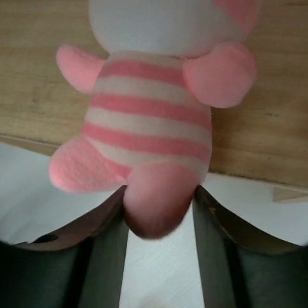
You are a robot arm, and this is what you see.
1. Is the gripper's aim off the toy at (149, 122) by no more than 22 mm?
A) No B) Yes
A
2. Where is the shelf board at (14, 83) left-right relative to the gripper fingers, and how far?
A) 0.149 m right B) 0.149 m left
B
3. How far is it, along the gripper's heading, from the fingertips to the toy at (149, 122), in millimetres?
13 mm.
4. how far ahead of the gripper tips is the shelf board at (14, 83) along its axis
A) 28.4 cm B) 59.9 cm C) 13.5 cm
C
